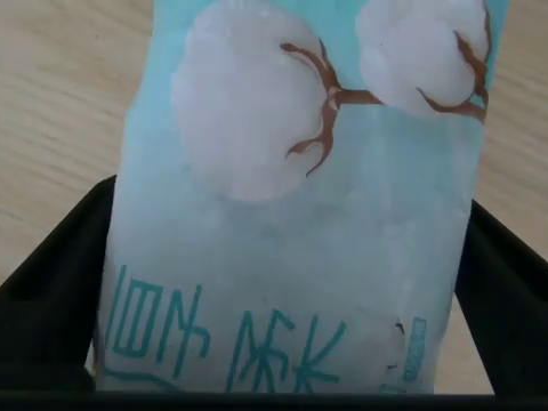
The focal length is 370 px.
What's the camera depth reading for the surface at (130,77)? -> 139mm
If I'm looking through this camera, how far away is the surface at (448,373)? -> 146mm
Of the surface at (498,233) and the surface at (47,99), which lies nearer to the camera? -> the surface at (498,233)
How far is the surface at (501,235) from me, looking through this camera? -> 96mm
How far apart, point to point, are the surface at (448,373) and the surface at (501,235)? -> 75mm
